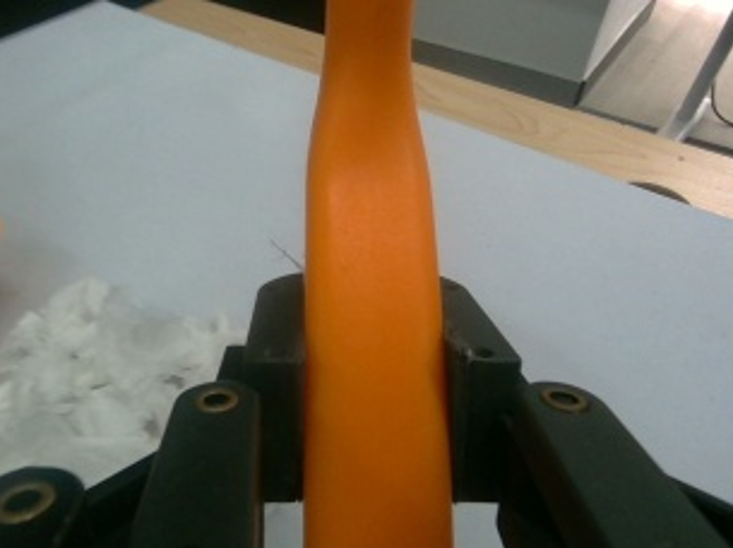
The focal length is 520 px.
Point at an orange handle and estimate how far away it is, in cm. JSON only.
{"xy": [378, 457], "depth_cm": 7.7}
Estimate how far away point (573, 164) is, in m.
0.327
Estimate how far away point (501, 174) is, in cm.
32.3
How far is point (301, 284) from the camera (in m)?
0.108
